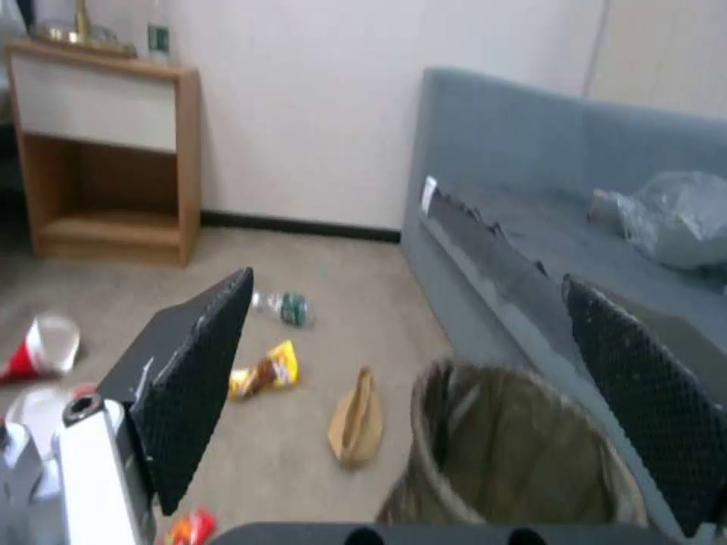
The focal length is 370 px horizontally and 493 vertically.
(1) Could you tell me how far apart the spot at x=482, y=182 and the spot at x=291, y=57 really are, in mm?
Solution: They're about 771 millimetres apart.
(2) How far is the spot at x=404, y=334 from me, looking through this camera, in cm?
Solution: Close to 107.7 centimetres.
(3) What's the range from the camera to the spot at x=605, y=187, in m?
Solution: The depth is 1.283 metres.
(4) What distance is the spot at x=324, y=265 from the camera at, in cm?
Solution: Approximately 133.0 centimetres.
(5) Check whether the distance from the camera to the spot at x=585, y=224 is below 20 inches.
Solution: no
